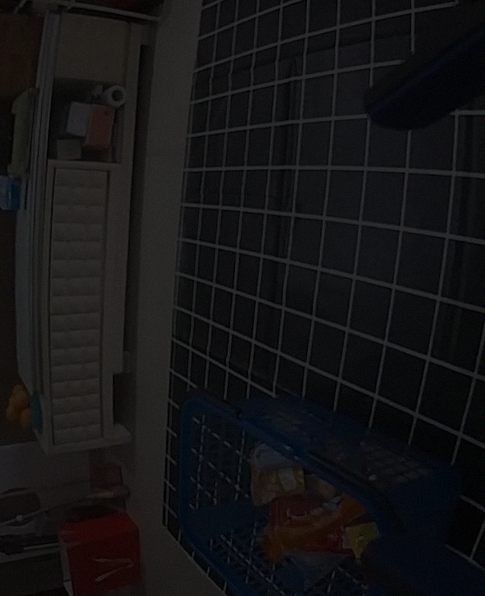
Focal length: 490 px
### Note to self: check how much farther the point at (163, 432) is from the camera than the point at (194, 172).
Approx. 109.4 centimetres.

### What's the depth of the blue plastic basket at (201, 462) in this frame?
Approx. 48.0 centimetres.

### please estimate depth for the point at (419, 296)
Approx. 39.0 centimetres.

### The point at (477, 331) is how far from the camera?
Approx. 34.5 centimetres.

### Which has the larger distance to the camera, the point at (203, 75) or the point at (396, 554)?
The point at (203, 75).

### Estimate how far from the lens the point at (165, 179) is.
Approx. 165.5 centimetres.

